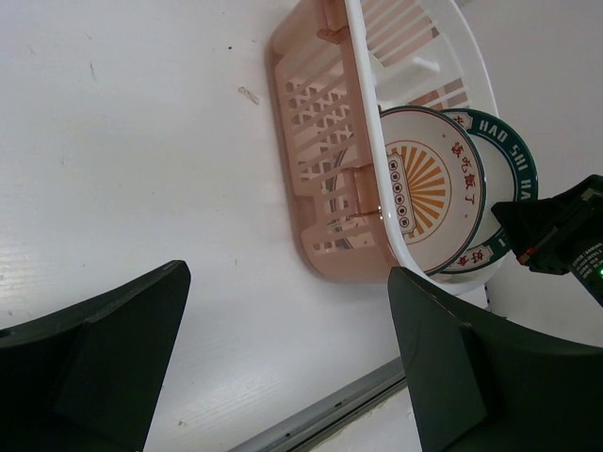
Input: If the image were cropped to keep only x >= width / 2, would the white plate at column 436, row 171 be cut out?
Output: no
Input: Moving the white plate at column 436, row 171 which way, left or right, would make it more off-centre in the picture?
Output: right
